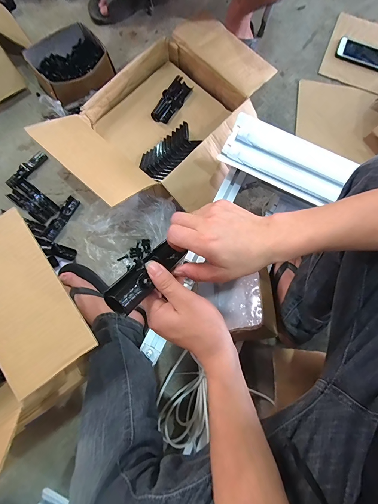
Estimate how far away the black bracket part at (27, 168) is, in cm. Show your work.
Opposite edges: (7, 185), (44, 153)
Real span ~ 13.7 cm
Span in pixels = sqrt((44 - 7)**2 + (185 - 153)**2) = 49 px
Focal length ~ 260 px
Distance = focal length * real span / span in pixels = 260 * 13.7 / 49 = 72.7 cm
